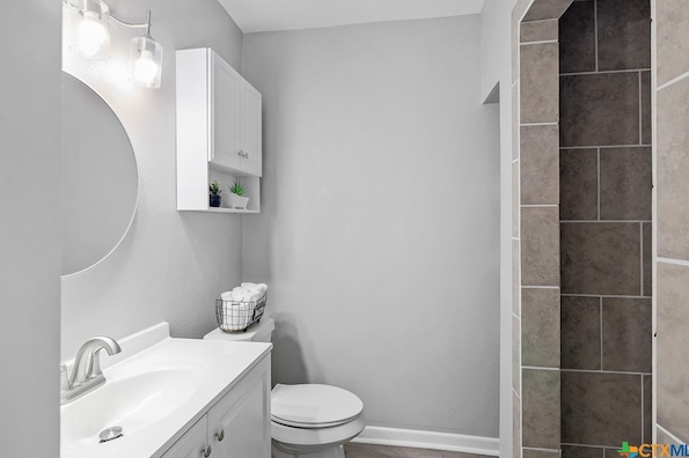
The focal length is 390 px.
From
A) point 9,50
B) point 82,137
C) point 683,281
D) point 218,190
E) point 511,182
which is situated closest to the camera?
point 9,50

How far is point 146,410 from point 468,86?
7.18 ft

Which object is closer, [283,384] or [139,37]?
[139,37]

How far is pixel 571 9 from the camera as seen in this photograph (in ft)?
5.45

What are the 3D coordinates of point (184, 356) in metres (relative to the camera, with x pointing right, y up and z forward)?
(-0.58, -0.47, 1.43)

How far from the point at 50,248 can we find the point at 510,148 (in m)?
1.60

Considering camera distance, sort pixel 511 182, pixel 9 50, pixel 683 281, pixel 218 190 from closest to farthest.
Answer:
pixel 9 50, pixel 683 281, pixel 511 182, pixel 218 190

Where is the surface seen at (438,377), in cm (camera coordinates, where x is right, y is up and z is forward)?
(55, -88, 230)

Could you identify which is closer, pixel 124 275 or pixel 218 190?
pixel 124 275

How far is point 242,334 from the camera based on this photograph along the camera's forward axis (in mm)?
1844

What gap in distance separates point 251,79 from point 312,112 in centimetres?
46

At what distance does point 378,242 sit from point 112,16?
163 centimetres

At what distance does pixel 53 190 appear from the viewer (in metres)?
0.36

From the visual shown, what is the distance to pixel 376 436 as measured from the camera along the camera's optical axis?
2.34 m

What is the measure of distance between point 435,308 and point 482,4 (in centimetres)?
173

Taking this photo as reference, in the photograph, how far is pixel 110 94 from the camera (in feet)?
4.52

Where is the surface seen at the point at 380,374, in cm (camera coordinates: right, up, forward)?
(22, -88, 235)

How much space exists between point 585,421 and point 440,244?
3.51 feet

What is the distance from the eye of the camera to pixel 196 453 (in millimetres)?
1032

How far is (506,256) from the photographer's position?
1.68m

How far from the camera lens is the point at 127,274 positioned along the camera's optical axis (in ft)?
4.79

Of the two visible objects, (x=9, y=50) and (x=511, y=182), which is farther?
(x=511, y=182)

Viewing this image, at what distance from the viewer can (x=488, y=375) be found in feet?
7.39
